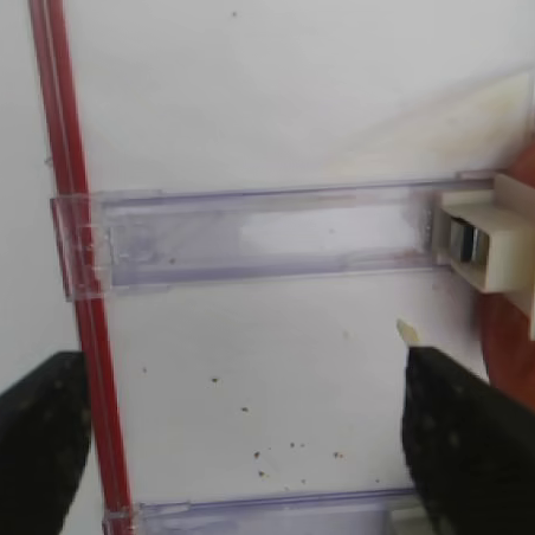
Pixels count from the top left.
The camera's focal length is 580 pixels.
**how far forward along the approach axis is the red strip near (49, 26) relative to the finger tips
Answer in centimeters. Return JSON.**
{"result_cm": 9.8}

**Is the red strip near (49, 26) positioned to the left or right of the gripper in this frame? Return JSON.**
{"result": "left"}

